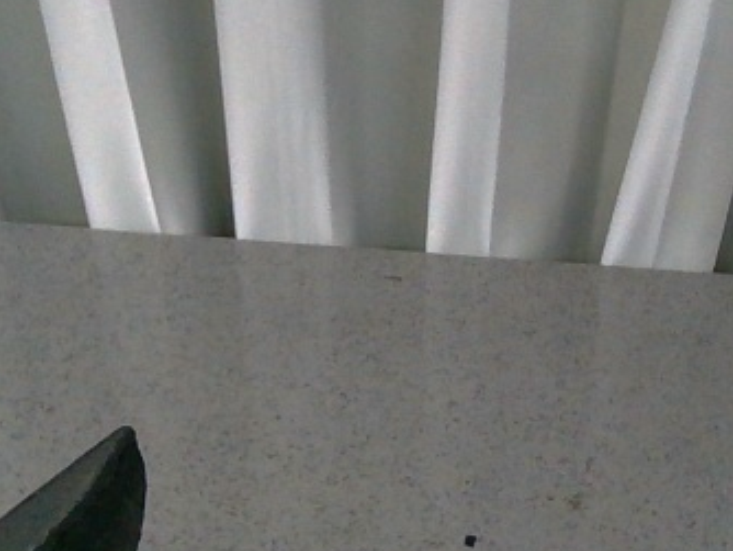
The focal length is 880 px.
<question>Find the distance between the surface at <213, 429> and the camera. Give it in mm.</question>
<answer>Approximately 510 millimeters.</answer>
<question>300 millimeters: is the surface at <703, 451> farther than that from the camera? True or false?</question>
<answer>true</answer>
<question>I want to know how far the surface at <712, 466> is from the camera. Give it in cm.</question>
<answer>47.5 centimeters or so.</answer>
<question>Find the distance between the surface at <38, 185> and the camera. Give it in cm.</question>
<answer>Approximately 73.2 centimeters.</answer>
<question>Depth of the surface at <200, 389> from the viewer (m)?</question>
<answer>0.542 meters or so.</answer>
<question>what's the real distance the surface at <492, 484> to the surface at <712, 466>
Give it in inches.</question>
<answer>Roughly 4.9 inches.</answer>
